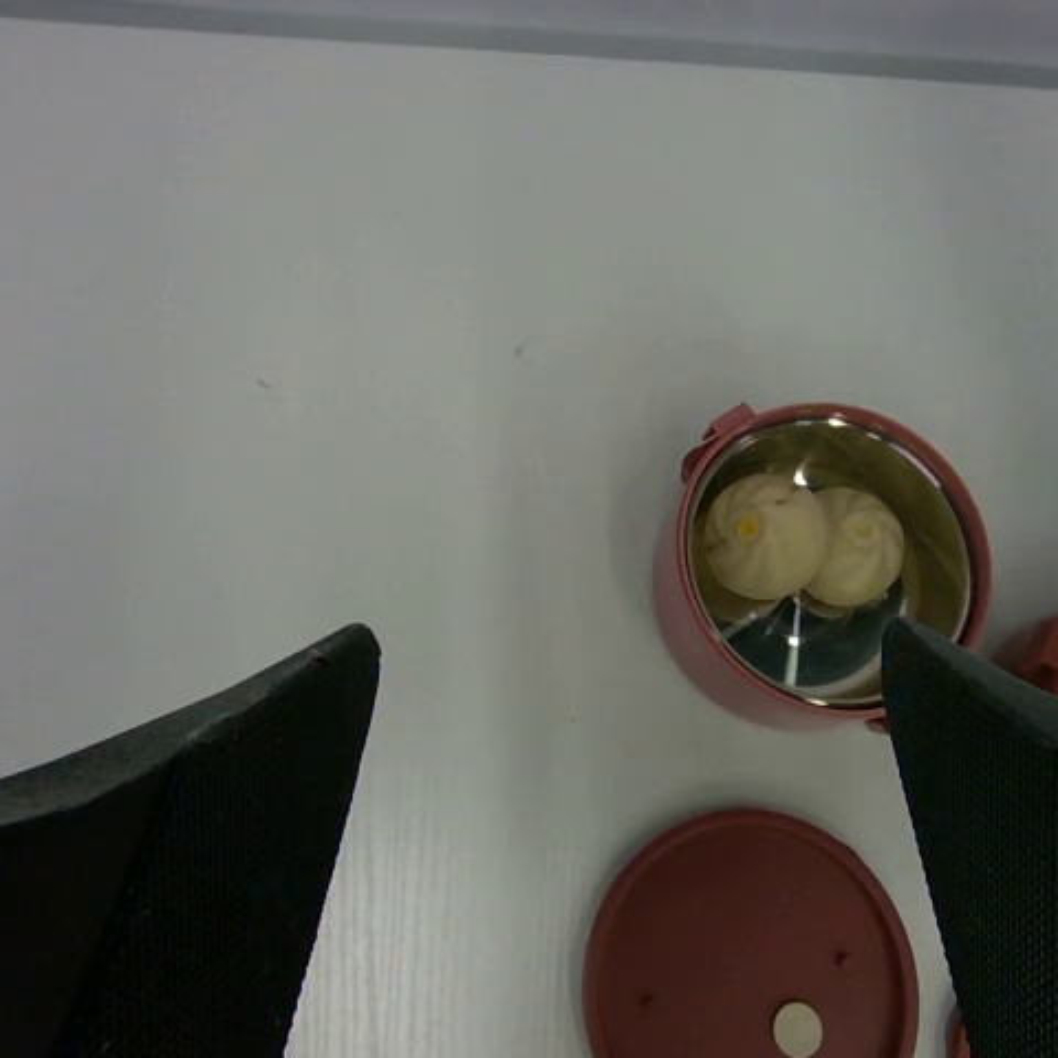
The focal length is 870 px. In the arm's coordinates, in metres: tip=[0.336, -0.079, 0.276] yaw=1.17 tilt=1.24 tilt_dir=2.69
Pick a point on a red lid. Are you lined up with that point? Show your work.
Red lid: pixel (746, 920)
Going straight down, the gripper lands at: (553, 772)
Gap right in the image ≈ 0.087 m
Gap up in the image ≈ -0.064 m
Image right, in the arm's axes = (cos(yaw), sin(yaw)) = (cos(1.17), sin(1.17)) = (0.390, 0.921)
Image up, in the arm's axes = (-sin(yaw), cos(yaw)) = (-0.921, 0.390)
Move = gap right × image right + gap up × image up = 0.087 × (0.390, 0.921) + (-0.064) × (-0.921, 0.390) = (0.093, 0.055) m
New position = tip + move = (0.336, -0.079) + (0.093, 0.055) = (0.429, -0.024) m
Distance to move = √(0.093² + 0.055²) = 0.108 m
Lined up (within 0.02 m)? 0.108 ≥ 0.02, so no
